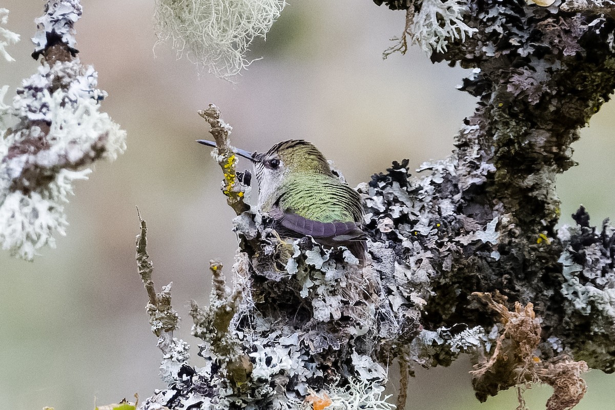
What depth would a depth sensor at the camera report for the thin twig at (225, 158)? -> 17 cm
What depth would a depth sensor at the camera report for the hummingbird? -> 20 cm
What depth would a depth sensor at the camera report for the spot at pixel (119, 296)? -> 22 cm
What depth would a depth sensor at the camera report for the spot at pixel (72, 304)? -> 22 cm
What depth would a depth sensor at the camera report for the spot at pixel (396, 6)? -> 22 cm
What depth would a depth sensor at the camera report for the spot at pixel (519, 114)? -> 22 cm
Please determine how far apart the spot at pixel (72, 304) and the thin twig at (225, 158) are. -> 8 cm
Could you work out the distance between the hummingbird at (306, 196) and the spot at pixel (119, 296)? -> 7 cm
